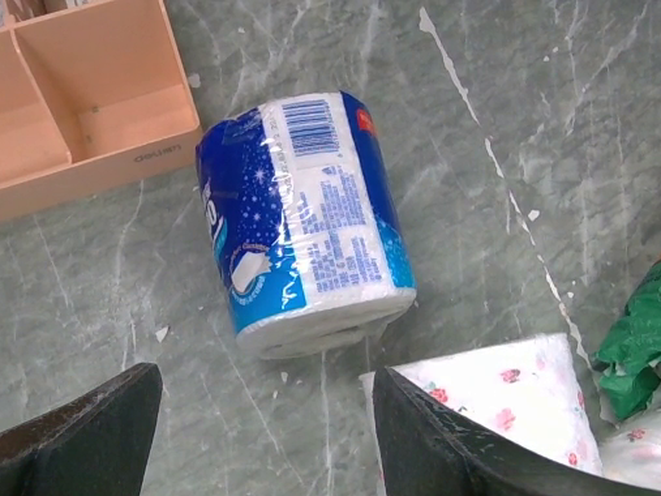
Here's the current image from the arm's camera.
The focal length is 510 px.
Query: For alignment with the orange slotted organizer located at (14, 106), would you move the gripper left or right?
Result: Looks like left.
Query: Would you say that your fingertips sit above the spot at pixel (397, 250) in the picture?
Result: Nope.
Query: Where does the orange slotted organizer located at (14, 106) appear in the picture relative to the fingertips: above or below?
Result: In the picture, the orange slotted organizer located at (14, 106) is above the fingertips.
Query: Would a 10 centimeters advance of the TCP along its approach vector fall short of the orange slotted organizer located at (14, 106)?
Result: Yep
